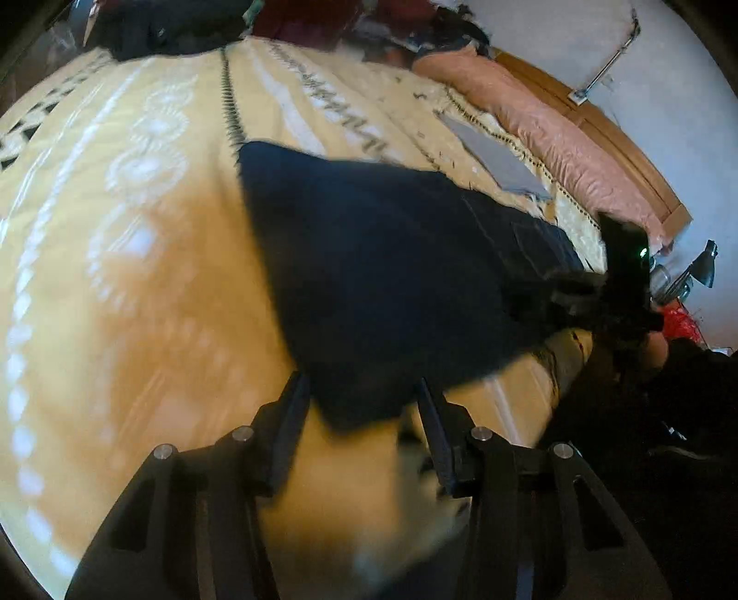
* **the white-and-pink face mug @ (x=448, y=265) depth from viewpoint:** Not in frame.
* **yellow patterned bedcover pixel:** (x=138, y=276)
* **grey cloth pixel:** (x=498, y=156)
